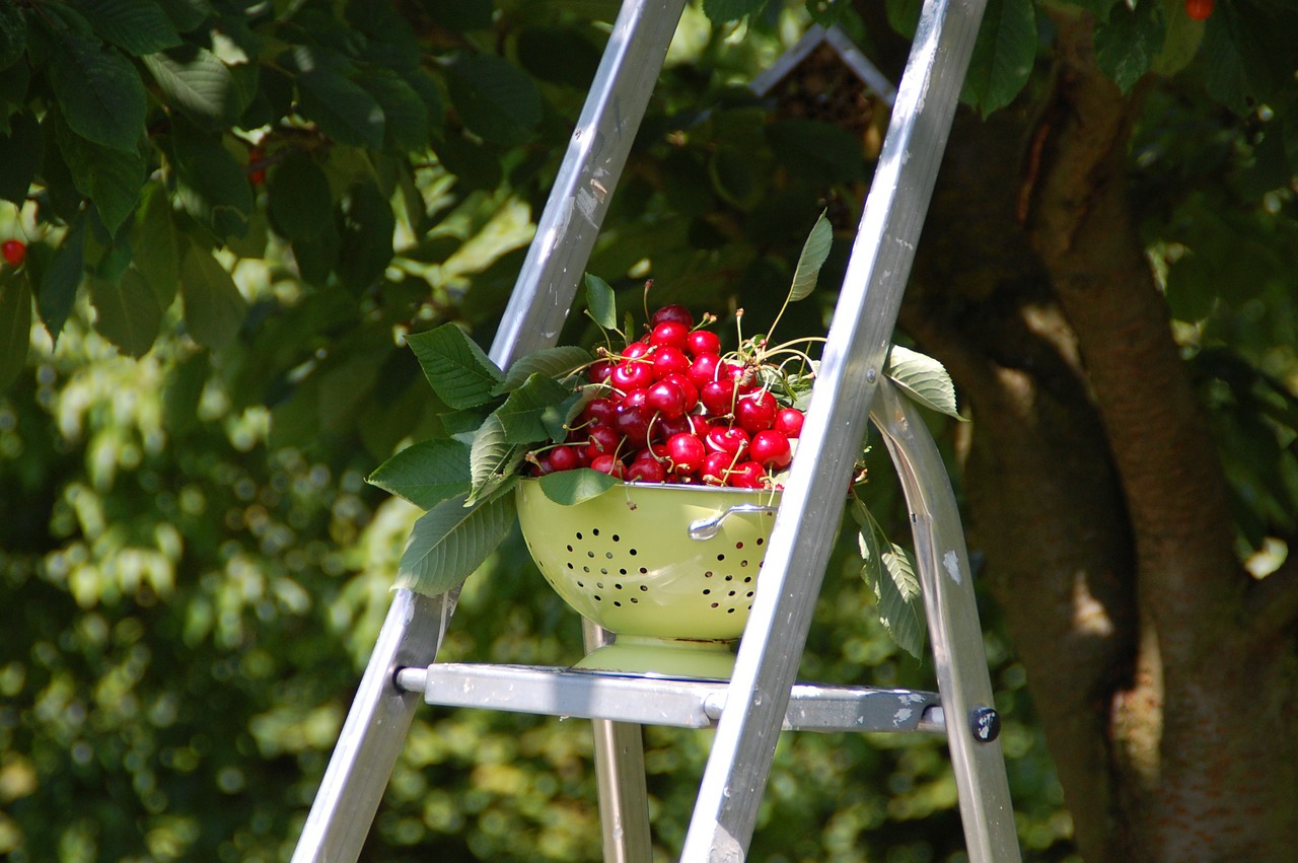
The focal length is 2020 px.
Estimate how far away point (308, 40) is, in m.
2.014
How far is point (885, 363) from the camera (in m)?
1.343
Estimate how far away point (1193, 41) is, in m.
1.935
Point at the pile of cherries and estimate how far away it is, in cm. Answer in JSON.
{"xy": [677, 414], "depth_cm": 137.9}
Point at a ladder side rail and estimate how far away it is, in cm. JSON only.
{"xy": [373, 732], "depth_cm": 139.8}
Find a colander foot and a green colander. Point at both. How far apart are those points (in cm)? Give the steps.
Colander foot: pixel (663, 658), depth ≈ 140.2 cm
Green colander: pixel (654, 570), depth ≈ 137.4 cm
Offset in the image plane ≈ 6.3 cm
Depth offset = 140.2 - 137.4 = 2.8 cm
Straight-line distance = √(offset in the image plane² + depth offset²) = √(6.3² + 2.8²) = 6.9 cm
